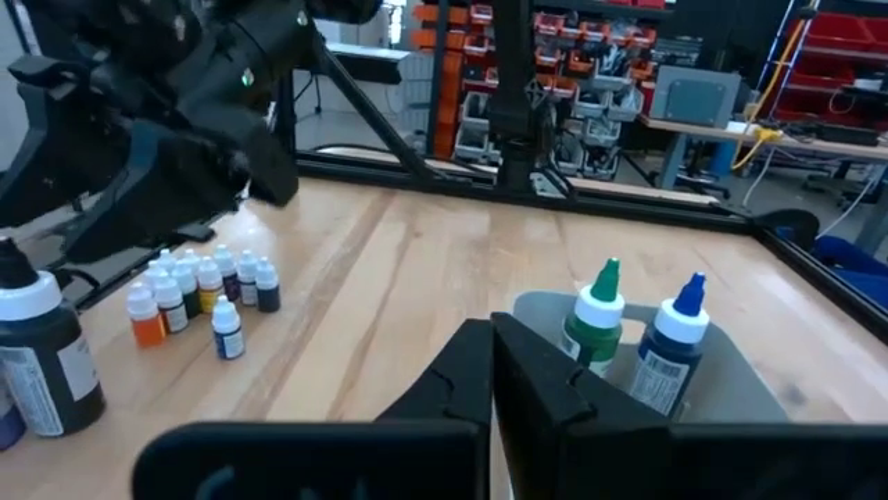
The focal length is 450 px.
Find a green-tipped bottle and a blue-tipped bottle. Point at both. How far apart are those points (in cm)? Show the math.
Green-tipped bottle: at (593, 328), depth ≈ 26.9 cm
Blue-tipped bottle: at (670, 354), depth ≈ 26.6 cm
Offset across the image ≈ 4.8 cm
Depth offset = 26.9 - 26.6 = 0.3 cm
Total distance = √(offset across the image² + depth offset²) = √(4.8² + 0.3²) = 4.8 cm
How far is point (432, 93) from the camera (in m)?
2.512
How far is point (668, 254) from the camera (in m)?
0.578
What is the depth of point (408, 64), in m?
2.580
